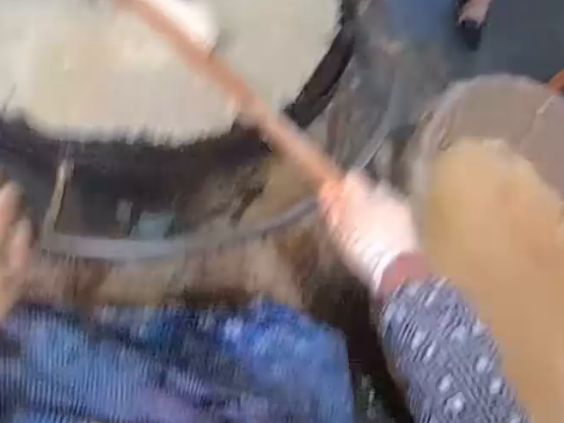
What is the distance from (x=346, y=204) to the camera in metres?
0.532

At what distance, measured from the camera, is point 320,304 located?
1.099 metres

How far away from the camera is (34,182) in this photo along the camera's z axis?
0.496m

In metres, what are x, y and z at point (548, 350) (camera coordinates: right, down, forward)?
(0.570, 0.273, 0.978)

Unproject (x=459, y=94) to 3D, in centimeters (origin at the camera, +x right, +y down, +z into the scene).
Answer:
(30.9, -19.8, 85.8)

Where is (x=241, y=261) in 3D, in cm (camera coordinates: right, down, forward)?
(-8.2, 10.1, 108.0)

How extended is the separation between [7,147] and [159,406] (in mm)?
313

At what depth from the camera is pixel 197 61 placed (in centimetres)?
55.8

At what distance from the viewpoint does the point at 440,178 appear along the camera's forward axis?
3.410 feet

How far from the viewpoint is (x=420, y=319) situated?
443 millimetres

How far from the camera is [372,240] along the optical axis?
20.05 inches

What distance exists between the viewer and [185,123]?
53.7 centimetres

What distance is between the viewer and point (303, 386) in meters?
0.608
